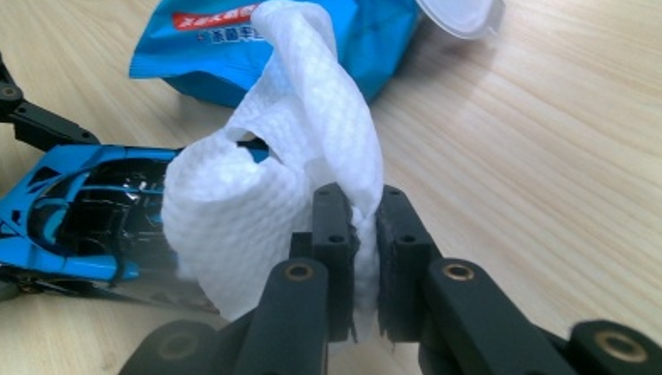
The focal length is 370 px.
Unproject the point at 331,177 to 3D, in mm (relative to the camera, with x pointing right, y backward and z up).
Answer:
(0, -103, 3)

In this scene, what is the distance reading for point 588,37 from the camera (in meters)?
0.201

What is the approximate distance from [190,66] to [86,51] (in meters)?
0.157

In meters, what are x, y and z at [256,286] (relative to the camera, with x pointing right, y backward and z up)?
(-0.019, -0.093, -0.025)

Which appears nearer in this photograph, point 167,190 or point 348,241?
point 348,241

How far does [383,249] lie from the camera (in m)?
0.082

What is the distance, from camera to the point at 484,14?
0.621 ft

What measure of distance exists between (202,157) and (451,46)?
0.547 ft

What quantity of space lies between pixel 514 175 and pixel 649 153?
0.056 meters

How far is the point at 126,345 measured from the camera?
13.6 centimetres

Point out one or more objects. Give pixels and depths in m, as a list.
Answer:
- white wet wipe (279,199): 0.097 m

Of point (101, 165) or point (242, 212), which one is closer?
point (242, 212)

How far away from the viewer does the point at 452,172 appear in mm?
162

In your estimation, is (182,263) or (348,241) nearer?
(348,241)

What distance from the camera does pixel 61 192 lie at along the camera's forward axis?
0.503 feet

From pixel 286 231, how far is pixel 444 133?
0.110 m

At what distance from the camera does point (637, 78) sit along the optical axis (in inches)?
7.08

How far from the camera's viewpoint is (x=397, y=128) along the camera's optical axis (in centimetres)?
18.1
